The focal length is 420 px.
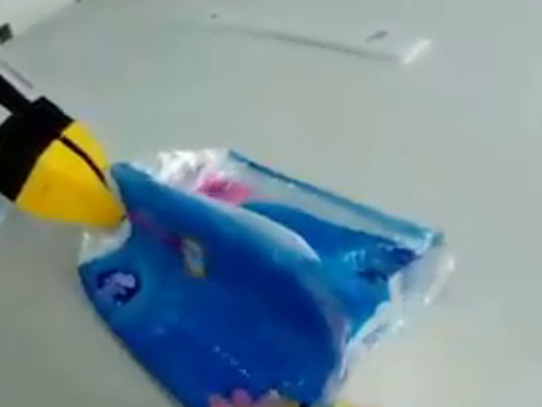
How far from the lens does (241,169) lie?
219mm

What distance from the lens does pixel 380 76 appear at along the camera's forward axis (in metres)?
0.281

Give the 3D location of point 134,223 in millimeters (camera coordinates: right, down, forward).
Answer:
(-61, 8, 181)

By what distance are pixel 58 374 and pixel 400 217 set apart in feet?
0.551

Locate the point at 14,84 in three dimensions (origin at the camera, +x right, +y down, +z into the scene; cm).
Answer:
(-12.6, -5.8, 17.2)

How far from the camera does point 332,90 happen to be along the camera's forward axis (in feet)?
0.907

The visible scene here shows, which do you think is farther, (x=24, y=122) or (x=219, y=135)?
(x=219, y=135)

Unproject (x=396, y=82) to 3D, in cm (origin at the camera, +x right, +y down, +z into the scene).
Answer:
(8.5, -8.4, 27.3)

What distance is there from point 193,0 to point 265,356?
0.512 metres

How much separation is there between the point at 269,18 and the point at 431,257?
0.331m

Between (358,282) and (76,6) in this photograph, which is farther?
(76,6)

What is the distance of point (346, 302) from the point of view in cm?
12.1

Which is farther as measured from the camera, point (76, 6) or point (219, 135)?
point (76, 6)

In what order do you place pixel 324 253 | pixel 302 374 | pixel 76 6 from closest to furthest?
1. pixel 302 374
2. pixel 324 253
3. pixel 76 6

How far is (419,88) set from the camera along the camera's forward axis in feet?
0.865

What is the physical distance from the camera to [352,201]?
7.72 inches

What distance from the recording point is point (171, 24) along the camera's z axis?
1.487 ft

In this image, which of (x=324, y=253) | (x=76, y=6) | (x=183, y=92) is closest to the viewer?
(x=324, y=253)

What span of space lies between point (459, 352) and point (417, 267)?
0.036m

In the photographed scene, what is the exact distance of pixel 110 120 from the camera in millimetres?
304

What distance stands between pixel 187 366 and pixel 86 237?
97 millimetres

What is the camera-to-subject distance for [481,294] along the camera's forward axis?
14.8cm
